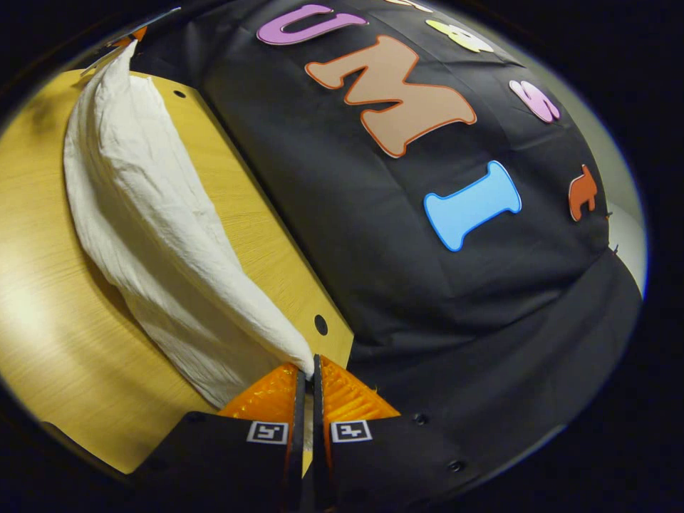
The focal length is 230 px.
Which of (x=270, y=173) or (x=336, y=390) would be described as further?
(x=270, y=173)

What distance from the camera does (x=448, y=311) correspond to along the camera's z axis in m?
0.588

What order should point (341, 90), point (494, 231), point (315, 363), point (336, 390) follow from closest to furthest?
point (336, 390), point (315, 363), point (341, 90), point (494, 231)

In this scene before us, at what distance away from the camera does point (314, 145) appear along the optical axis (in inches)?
18.78

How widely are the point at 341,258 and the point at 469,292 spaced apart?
378mm

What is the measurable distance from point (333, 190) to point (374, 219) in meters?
0.121

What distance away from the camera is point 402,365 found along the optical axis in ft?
2.208

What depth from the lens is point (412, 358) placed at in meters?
0.663

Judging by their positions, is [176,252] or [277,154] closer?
[176,252]

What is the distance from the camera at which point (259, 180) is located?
0.538 meters

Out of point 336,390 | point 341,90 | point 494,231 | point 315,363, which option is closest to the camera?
point 336,390

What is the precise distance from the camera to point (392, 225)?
1.701 ft

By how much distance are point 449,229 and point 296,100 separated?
1.717 feet

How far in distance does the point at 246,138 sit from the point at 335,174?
266 millimetres

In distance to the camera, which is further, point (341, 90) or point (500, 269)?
point (500, 269)

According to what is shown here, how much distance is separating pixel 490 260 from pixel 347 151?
0.494 meters

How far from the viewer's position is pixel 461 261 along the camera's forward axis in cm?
53.8

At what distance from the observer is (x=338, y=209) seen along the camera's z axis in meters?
0.516

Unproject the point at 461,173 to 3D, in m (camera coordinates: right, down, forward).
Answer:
(0.301, -0.229, 0.476)

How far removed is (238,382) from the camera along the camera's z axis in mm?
136

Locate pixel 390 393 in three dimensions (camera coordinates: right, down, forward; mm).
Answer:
(187, 531, 650)

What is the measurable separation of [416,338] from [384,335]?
104 mm

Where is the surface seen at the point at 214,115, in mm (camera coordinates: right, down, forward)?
(-346, -476, 469)
